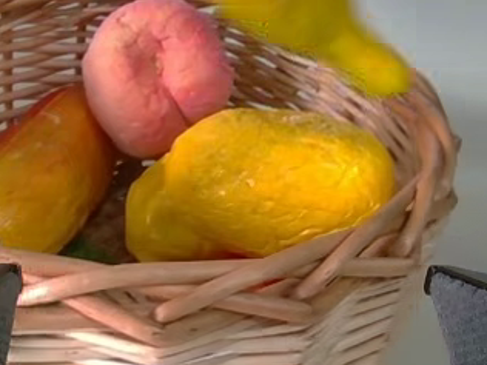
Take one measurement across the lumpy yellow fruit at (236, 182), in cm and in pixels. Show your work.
True span ≈ 8.8 cm
Opposite edges: (131, 186), (393, 178)
Apparent span = √((393 - 131)² + (186 - 178)²) = 262 px
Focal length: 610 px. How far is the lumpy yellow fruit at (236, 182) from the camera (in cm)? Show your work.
Depth = focal length × true span / apparent span = 610 × 8.8 / 262 = 20.5 cm
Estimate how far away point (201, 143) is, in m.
0.200
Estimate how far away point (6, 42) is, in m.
0.266
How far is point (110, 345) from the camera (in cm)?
13.8
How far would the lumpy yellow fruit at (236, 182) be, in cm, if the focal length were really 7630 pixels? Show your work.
Depth = focal length × true span / apparent span = 7630 × 8.8 / 262 = 256.3 cm
